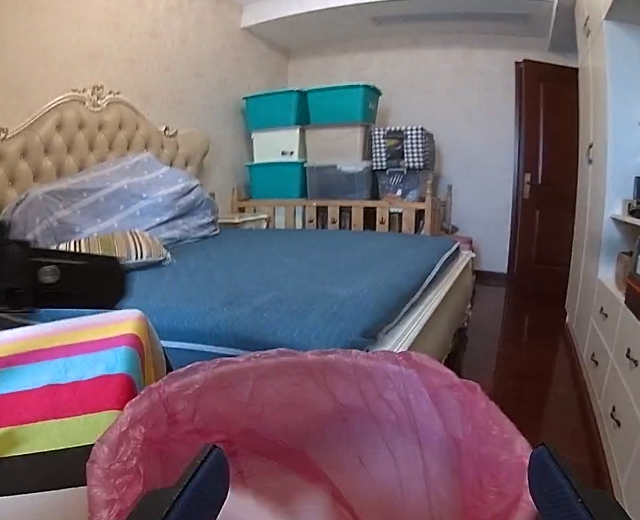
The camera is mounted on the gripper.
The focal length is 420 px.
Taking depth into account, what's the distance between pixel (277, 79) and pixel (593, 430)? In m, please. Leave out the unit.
4.17
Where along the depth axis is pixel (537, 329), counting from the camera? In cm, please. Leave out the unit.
248
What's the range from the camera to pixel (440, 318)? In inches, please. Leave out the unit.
52
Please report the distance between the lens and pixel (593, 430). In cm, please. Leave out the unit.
124
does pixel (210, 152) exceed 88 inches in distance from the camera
Yes
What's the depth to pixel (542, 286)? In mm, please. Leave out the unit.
3326
